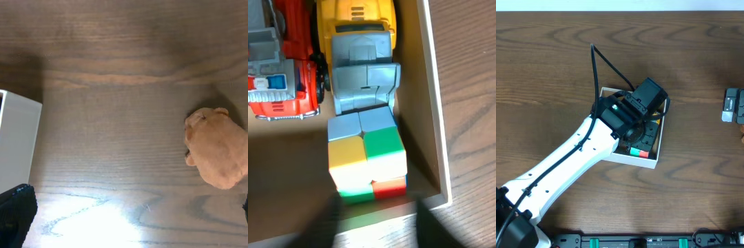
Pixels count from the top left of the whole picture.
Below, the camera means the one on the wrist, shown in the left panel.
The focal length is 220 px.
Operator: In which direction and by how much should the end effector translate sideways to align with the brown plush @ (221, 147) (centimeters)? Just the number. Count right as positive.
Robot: +10.3
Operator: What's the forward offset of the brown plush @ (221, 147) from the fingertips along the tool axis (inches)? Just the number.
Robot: 6.8
